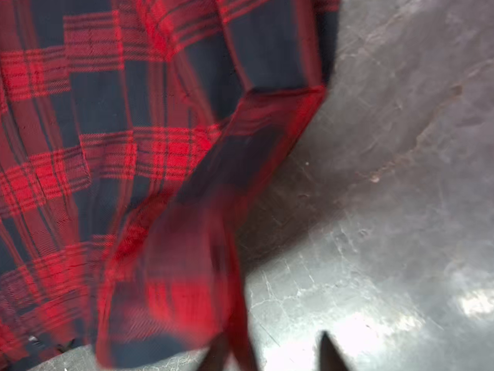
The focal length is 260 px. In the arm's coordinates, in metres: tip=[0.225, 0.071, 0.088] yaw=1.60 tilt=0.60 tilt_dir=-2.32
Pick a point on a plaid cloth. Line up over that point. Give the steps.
Plaid cloth: at (111, 103)
Going straight down, the gripper lands at: (317, 277)
Offset right in the image ≈ -0.159 m
Offset up in the image ≈ 0.115 m
Image right, in the arm's axes = (cos(yaw), sin(yaw)) = (cos(1.60), sin(1.60)) = (-0.029, 1.000)
Image up, in the arm's axes = (-sin(yaw), cos(yaw)) = (-1.000, -0.029)
Move = offset right × image right + offset up × image up = -0.159 × (-0.029, 1.000) + 0.115 × (-1.000, -0.029) = (-0.110, -0.162) m
Target = tip + move = (0.225, 0.071) + (-0.110, -0.162) = (0.115, -0.091) m
Distance to move = √((-0.110)² + (-0.162)²) = 0.196 m
Already lined up (within 0.02 m)? 0.196 ≥ 0.02, so no
